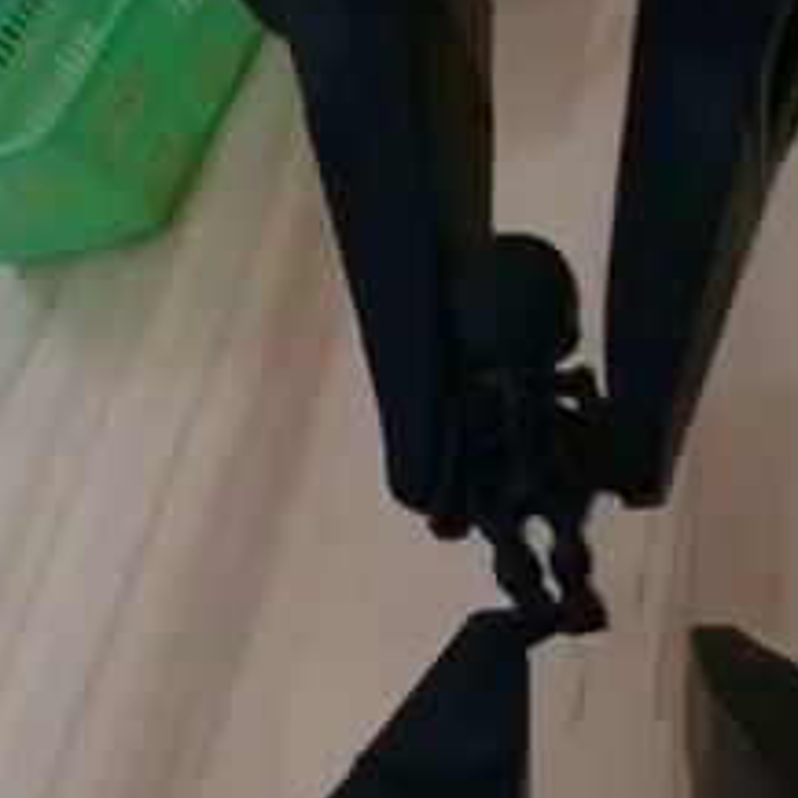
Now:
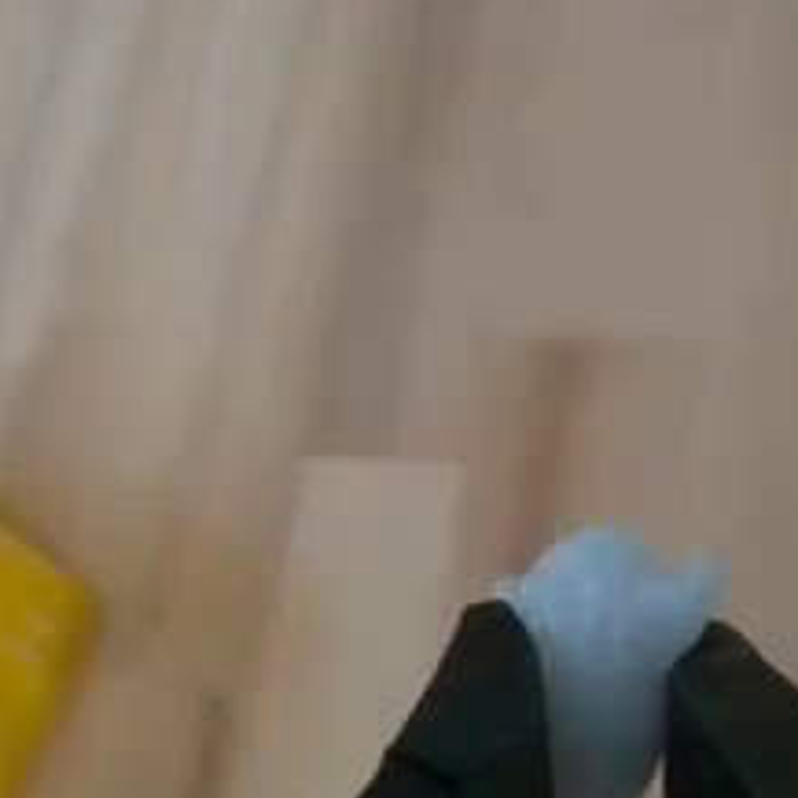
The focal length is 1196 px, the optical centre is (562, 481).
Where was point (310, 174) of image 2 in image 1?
out of view
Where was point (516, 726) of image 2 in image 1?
on the gripper
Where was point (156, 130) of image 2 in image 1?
out of view
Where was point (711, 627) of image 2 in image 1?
on the gripper
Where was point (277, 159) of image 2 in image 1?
out of view
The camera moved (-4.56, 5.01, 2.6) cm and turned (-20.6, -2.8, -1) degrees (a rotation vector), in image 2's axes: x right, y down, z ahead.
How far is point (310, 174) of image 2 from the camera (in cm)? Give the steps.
In image 1: out of view, so can't triangulate
Depth by eye ≈ 26.6 cm
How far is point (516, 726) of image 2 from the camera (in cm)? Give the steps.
In image 1: it moves with the camera, so can't triangulate
Depth by eye ≈ 8.1 cm
